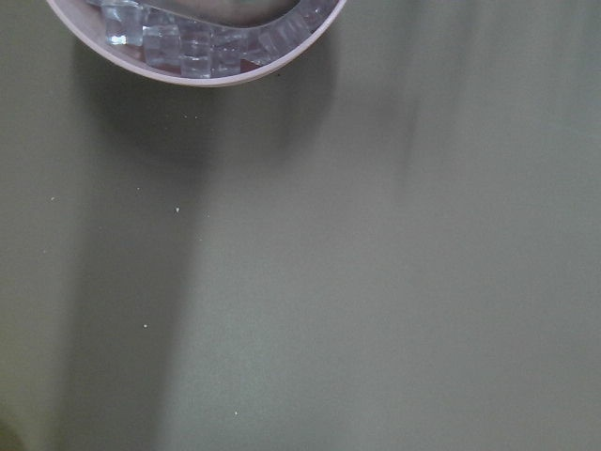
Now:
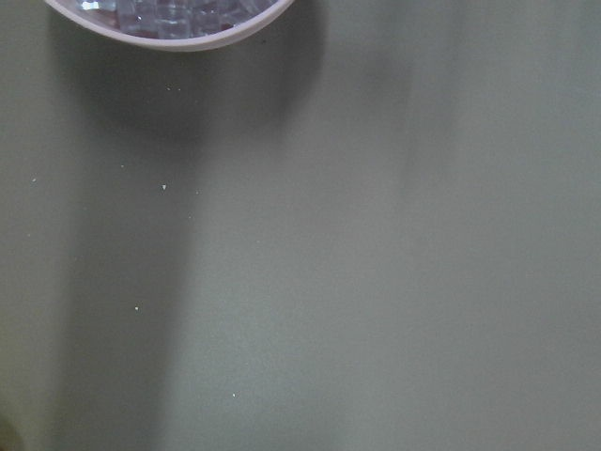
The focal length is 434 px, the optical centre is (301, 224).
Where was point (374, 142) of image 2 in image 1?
[379, 174]
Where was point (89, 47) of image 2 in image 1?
[112, 75]
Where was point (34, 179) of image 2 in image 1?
[52, 198]
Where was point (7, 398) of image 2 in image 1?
[15, 409]
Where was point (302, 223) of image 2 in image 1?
[308, 248]
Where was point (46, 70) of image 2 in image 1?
[69, 95]
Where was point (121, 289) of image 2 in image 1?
[131, 306]
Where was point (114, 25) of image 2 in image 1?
[138, 58]
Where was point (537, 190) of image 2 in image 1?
[532, 225]
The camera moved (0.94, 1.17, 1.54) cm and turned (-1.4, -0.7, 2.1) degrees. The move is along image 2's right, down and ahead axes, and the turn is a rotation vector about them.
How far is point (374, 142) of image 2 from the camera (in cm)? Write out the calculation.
In image 1: (379, 174)
Lens distortion: small
With the camera's turn undone = (379, 174) rotated by (1.4, 0.7, -2.1) degrees = (383, 160)
Disparity in y = 160 − 142 = 18 px
Pixels from centre = 160 − 224 = -64 px
Depth = (focal length × move down − pixels from centre × move ahead) / disparity = (434 × 1.17 − (-64) × 1.54) / 18 = (507.78 − (-98.56)) / 18 = 606.34 / 18 = 33.7 cm
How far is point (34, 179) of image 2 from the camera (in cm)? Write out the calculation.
In image 1: (52, 198)
Lens distortion: small
With the camera's turn undone = (52, 198) rotated by (1.4, 0.7, -2.1) degrees = (58, 197)
Disparity in x = 58 − 34 = 24 px
Pixels from centre = 58 − 301 = -243 px
Depth = (focal length × move right − pixels from centre × move ahead) / disparity = (434 × 0.94 − (-243) × 1.54) / 24 = (407.96 − (-374.22)) / 24 = 782.18 / 24 = 32.6 cm
